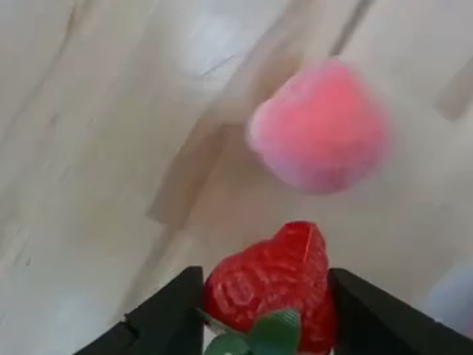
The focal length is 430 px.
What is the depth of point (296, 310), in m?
0.088
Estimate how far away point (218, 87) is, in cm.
10.3
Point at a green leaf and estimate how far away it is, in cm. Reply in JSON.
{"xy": [272, 338], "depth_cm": 8.8}
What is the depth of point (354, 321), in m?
0.085
